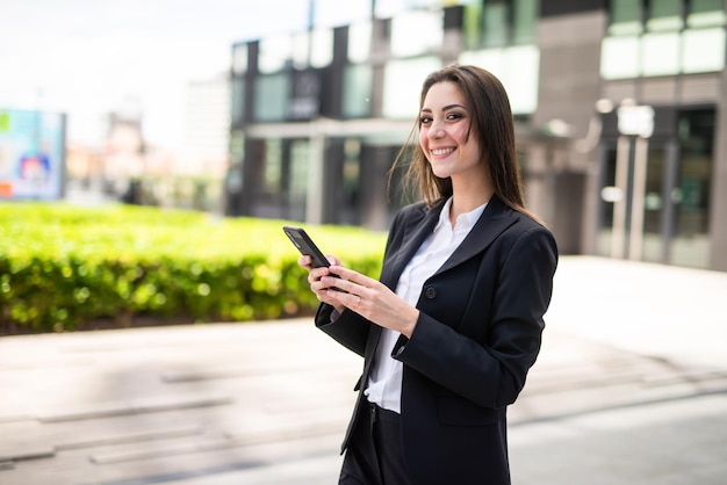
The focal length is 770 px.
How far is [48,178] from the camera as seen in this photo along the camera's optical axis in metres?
16.6

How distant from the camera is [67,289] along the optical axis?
23.7 feet

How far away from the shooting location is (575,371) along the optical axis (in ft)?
22.2

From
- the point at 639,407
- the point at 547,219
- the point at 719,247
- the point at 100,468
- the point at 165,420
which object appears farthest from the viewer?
the point at 547,219

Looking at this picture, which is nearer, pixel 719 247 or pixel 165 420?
pixel 165 420

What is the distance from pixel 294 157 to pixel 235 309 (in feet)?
60.3

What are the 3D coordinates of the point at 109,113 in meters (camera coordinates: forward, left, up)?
(61.78, 20.42, 10.42)

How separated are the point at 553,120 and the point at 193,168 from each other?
2213cm

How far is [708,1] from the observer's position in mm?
15070

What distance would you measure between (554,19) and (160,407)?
15988mm

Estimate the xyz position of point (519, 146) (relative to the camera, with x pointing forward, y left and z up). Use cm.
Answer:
(1800, -366, 225)

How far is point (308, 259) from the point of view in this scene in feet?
6.23

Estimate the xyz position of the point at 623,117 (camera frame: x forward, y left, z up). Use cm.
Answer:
(1686, -570, 274)

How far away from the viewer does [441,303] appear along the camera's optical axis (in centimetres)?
184

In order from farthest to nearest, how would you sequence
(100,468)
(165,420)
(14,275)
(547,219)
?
(547,219) → (14,275) → (165,420) → (100,468)

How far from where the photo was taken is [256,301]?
8391 mm

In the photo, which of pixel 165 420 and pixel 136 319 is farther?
pixel 136 319

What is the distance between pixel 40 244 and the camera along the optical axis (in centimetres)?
754

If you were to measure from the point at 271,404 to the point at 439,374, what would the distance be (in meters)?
3.83

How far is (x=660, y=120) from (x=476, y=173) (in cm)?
1552

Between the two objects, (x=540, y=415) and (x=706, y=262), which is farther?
(x=706, y=262)

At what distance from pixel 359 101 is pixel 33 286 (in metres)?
18.1

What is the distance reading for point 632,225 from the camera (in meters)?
16.7
